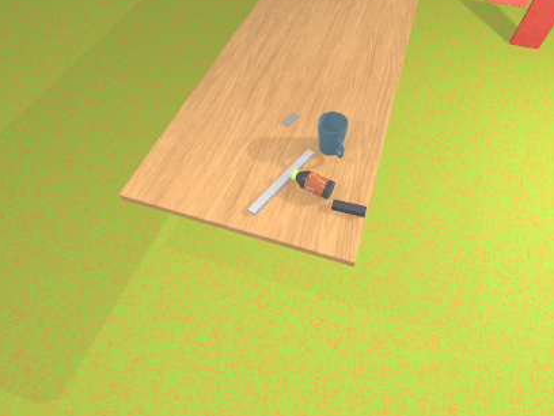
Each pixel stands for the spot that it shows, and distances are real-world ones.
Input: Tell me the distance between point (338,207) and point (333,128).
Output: 27.6 centimeters
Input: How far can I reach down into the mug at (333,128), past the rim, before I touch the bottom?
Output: 10.3 centimeters
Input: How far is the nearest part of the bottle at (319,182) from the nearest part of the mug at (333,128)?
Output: 8.4 centimeters
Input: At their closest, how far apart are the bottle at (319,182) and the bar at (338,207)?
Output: 1.7 centimeters
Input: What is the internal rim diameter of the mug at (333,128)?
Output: 8.4 centimeters
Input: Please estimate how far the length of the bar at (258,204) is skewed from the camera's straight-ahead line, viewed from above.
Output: 45°
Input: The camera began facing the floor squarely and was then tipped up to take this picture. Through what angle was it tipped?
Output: 31°
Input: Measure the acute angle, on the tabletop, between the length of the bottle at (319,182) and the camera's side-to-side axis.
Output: 31°
